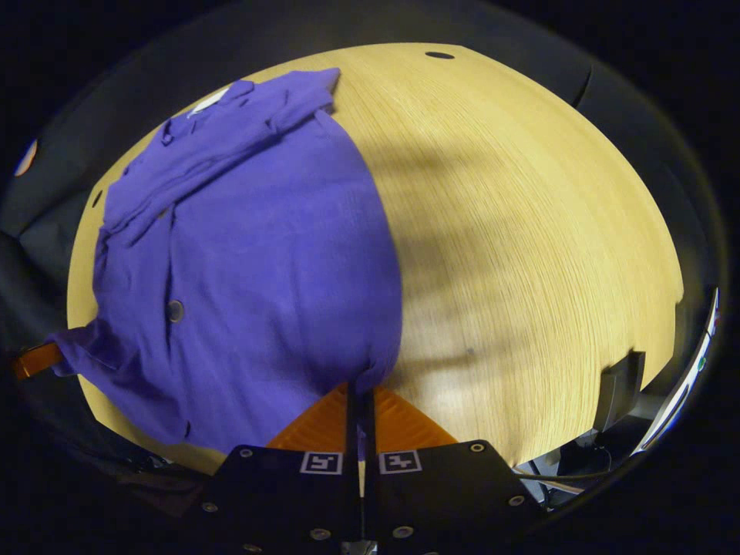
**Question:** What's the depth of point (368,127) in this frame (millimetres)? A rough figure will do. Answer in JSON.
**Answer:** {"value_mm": 195}

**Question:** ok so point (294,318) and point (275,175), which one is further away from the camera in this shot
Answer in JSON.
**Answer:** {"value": "point (275,175)"}

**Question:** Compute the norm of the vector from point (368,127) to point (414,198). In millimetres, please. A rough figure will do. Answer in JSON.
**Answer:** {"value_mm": 104}

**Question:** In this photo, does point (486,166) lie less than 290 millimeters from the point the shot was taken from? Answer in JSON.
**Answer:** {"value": true}

